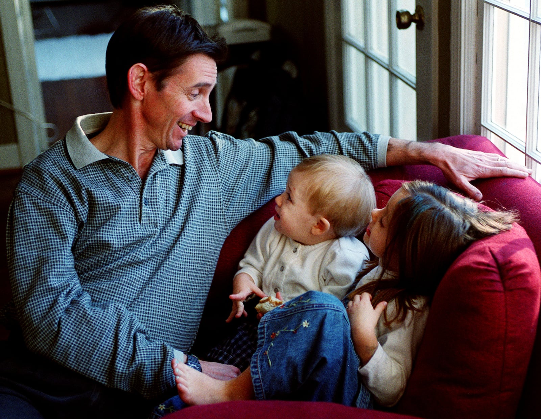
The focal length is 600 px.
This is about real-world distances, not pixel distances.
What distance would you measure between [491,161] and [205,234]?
741 mm

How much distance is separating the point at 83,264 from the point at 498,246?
0.93 meters

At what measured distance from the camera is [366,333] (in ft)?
3.92

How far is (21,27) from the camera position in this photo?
3.97 meters

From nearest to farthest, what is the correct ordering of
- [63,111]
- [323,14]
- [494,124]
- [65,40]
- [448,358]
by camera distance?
1. [448,358]
2. [494,124]
3. [323,14]
4. [63,111]
5. [65,40]

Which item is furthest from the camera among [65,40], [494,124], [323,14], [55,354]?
[65,40]

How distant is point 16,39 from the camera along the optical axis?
3.92 m

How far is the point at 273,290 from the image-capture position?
1547 mm

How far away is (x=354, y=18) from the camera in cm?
267

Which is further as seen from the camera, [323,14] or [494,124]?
[323,14]

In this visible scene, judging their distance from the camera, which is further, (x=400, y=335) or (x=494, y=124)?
(x=494, y=124)

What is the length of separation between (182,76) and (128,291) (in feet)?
1.74

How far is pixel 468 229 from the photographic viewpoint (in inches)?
46.2

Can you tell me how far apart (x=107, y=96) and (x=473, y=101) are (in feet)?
12.7

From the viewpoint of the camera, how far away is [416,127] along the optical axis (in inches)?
85.1

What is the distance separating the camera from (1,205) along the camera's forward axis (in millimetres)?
3578

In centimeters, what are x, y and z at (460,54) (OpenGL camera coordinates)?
(54, 44, -171)

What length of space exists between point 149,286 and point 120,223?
17cm

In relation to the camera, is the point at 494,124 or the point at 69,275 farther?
the point at 494,124

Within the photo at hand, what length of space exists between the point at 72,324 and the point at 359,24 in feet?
6.07

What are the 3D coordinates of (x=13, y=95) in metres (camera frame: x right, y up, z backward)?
(-1.72, 0.76, -4.04)

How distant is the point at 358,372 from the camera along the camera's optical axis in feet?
3.89

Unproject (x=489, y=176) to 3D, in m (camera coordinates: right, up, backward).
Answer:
(0.54, 0.08, -1.47)
